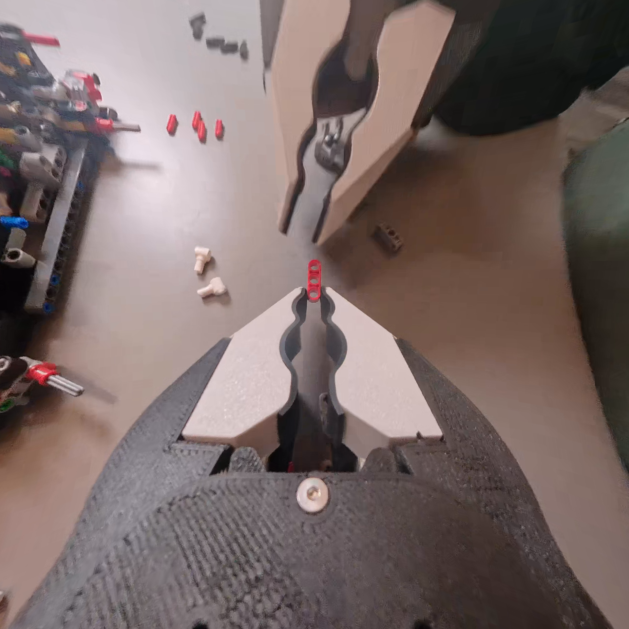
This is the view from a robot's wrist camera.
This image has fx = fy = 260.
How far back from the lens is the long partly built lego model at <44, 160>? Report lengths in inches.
5.8
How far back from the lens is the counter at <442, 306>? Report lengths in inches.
7.1
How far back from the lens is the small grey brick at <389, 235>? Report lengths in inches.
7.2
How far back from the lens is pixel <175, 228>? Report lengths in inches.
6.8
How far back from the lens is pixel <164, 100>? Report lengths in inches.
8.0
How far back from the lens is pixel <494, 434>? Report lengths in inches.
2.6
